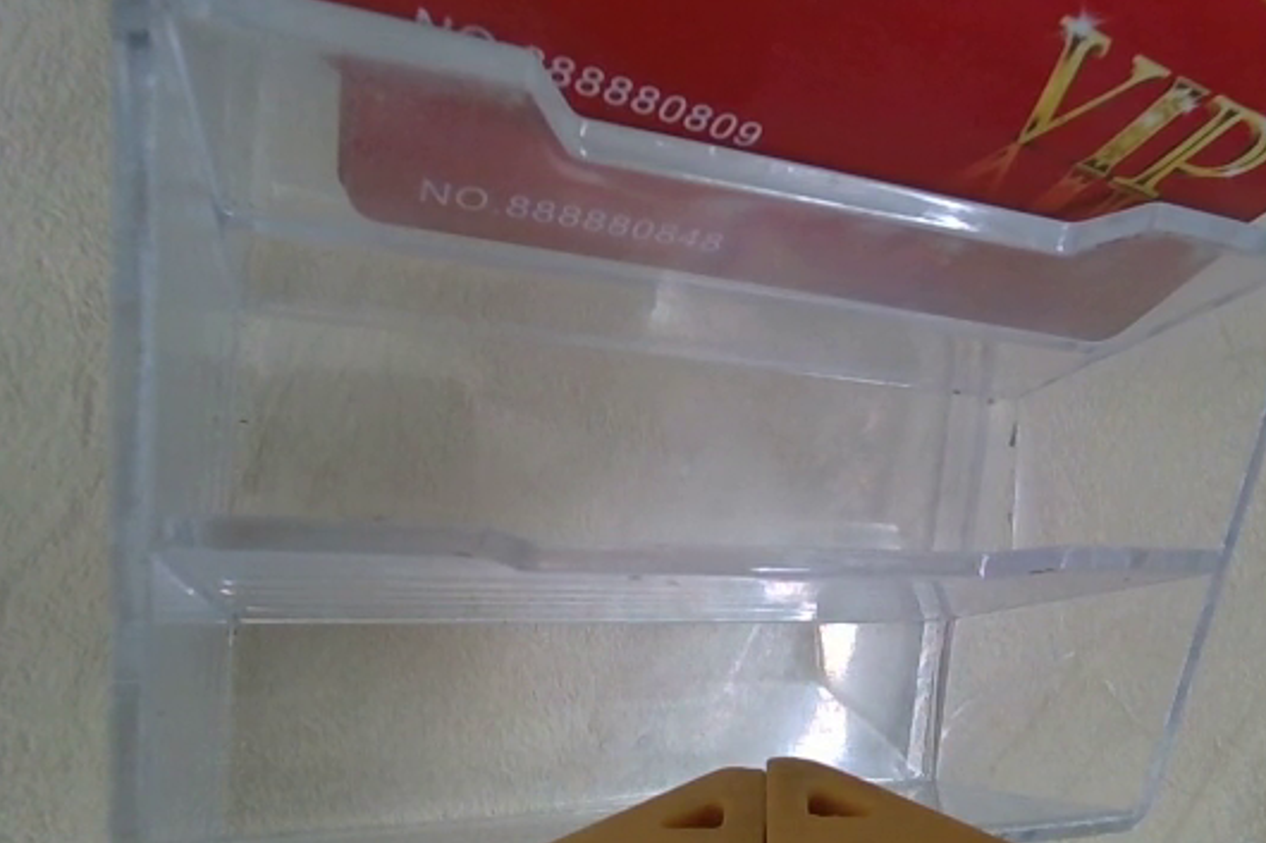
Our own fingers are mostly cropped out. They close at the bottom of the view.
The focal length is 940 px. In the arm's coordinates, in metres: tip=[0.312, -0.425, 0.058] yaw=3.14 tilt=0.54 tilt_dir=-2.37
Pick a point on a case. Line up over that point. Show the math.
Case: pixel (595, 495)
Going straight down, the gripper lands at: (644, 684)
Offset right in the picture ≈ -0.007 m
Offset up in the picture ≈ 0.027 m
Picture right, in the arm's axes = (cos(yaw), sin(yaw)) = (cos(3.14), sin(3.14)) = (-1.000, 0.002)
Picture up, in the arm's axes = (-sin(yaw), cos(yaw)) = (-0.002, -1.000)
Move = offset right × picture right + offset up × picture up = -0.007 × (-1.000, 0.002) + 0.027 × (-0.002, -1.000) = (0.007, -0.027) m
New position = tip + move = (0.312, -0.425) + (0.007, -0.027) = (0.319, -0.452) m
Length of the move = √(0.007² + (-0.027)²) = 0.028 m
Lined up already (within 0.02 m)? 0.028 ≥ 0.02, so no
